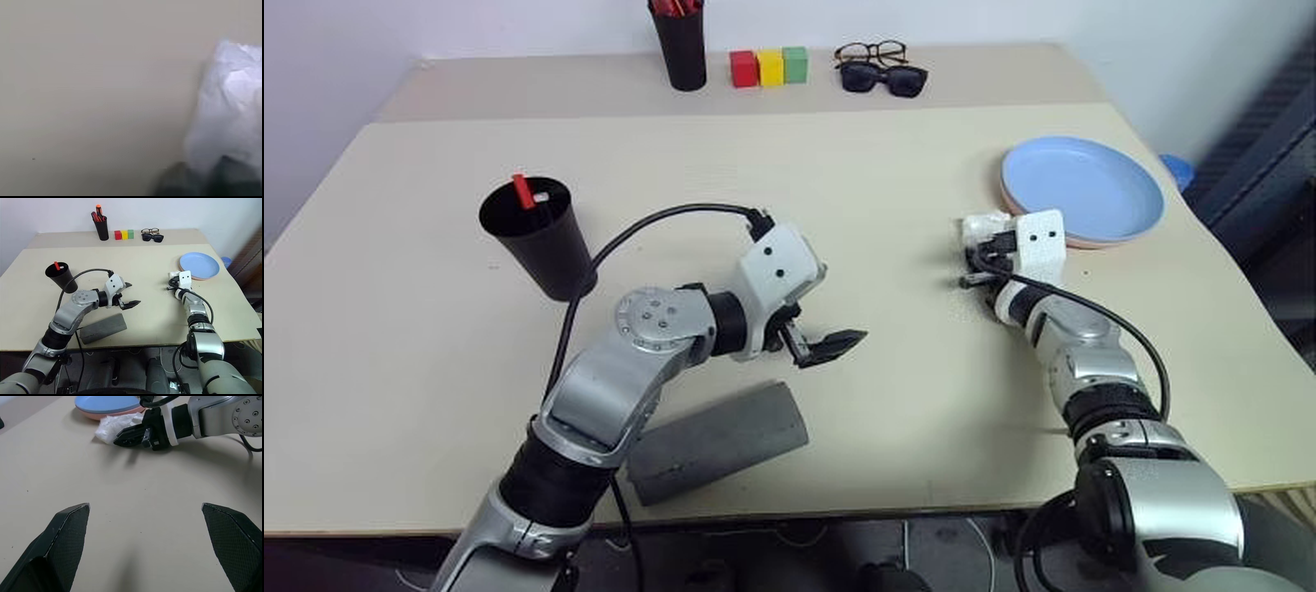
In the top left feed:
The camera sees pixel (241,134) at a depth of 10.1 cm.
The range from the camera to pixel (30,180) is 10.8 cm.
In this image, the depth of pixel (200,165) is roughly 9.7 cm.
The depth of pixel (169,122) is 11.5 cm.
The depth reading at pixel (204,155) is 9.9 cm.
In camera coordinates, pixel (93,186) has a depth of 10.3 cm.
